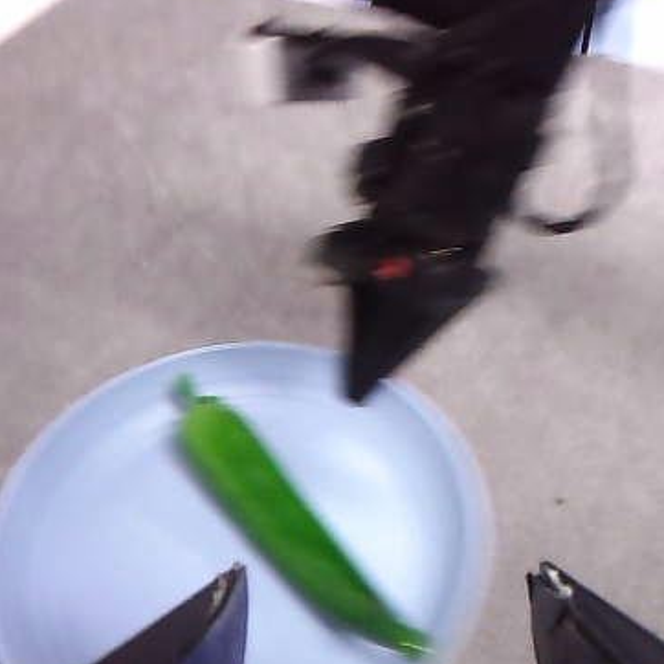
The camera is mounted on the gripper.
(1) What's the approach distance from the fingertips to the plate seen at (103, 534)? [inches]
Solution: 8.4
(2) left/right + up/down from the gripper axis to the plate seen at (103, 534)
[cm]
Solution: 12.5 to the left, 9.9 down
